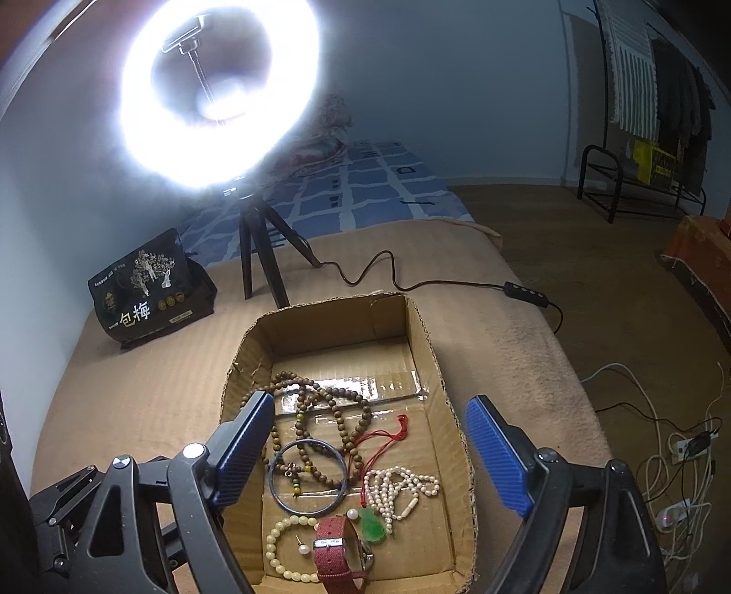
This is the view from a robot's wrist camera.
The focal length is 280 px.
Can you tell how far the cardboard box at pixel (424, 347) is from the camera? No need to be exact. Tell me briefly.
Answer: The depth is 24 cm.
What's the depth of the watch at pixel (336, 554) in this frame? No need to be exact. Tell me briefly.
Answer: It's roughly 12 cm from the lens.
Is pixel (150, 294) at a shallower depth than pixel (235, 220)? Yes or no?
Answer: yes
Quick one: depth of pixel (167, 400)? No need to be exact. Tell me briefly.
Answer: Roughly 30 cm.
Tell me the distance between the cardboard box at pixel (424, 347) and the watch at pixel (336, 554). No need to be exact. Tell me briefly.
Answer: I get 18 cm.
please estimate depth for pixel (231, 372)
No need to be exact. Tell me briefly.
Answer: About 23 cm.
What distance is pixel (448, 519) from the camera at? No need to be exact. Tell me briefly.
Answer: Around 17 cm.
